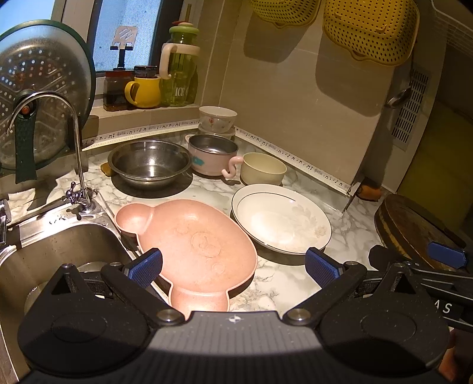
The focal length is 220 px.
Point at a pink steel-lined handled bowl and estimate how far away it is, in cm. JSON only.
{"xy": [213, 154], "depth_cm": 49.1}
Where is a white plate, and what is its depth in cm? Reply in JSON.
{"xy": [281, 218], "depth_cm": 45.4}
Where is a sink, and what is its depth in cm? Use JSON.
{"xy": [53, 245], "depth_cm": 31.8}
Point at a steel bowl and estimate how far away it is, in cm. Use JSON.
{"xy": [149, 162], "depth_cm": 53.1}
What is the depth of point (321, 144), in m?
0.535
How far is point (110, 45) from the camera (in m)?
0.419
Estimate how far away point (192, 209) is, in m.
0.396
